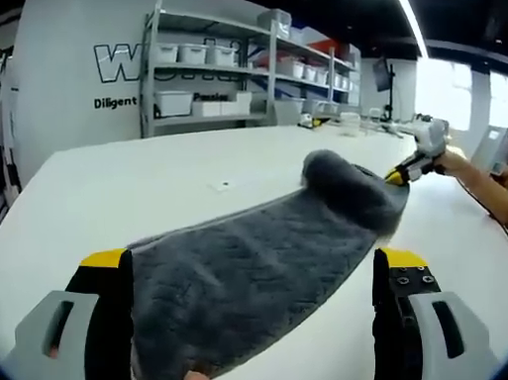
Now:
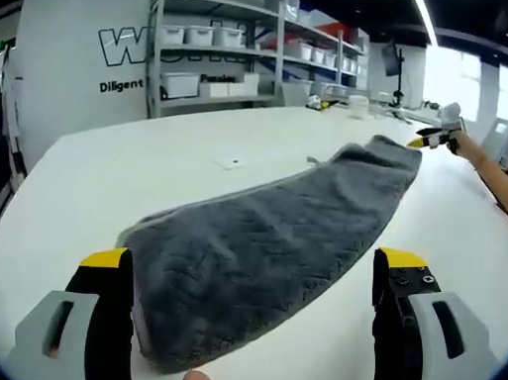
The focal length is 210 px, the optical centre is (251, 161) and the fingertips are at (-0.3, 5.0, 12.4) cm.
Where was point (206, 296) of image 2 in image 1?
[193, 323]
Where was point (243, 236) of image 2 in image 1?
[228, 262]
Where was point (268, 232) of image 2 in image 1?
[253, 257]
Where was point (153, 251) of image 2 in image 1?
[141, 277]
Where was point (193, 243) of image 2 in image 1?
[179, 271]
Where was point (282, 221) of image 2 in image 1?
[267, 246]
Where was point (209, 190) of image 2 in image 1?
[196, 215]
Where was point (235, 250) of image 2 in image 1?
[220, 277]
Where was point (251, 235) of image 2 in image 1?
[236, 261]
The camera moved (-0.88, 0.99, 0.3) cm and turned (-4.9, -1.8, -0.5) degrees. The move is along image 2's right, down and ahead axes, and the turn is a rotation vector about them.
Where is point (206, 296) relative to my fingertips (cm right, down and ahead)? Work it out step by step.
In image 1: (193, 323)
Lens distortion: too large to triangulate
Depth by eye ≈ 13.0 cm
Right of the camera ≈ -3.3 cm
Down from the camera ≈ 10.1 cm
Offset = (right, down, depth) - fingertips = (-3.3, 10.1, 13.0) - (-0.3, 5.0, 12.4) = (-3.0, 5.1, 0.6) cm
Between the fingers? no
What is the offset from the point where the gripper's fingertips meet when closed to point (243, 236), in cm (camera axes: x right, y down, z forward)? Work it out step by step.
In image 1: (228, 262)
Lens distortion: small
Without the rotation = (228, 262) rotated by (4.9, 1.8, 0.5) degrees = (235, 240)
Disparity in x = 235 - 243 = -8 px, too small to triangulate
Depth by eye ≈ 19.9 cm
Right of the camera ≈ -0.8 cm
Down from the camera ≈ 7.4 cm
Offset = (right, down, depth) - fingertips = (-0.8, 7.4, 19.9) - (-0.3, 5.0, 12.4) = (-0.5, 2.4, 7.5) cm
Between the fingers? no
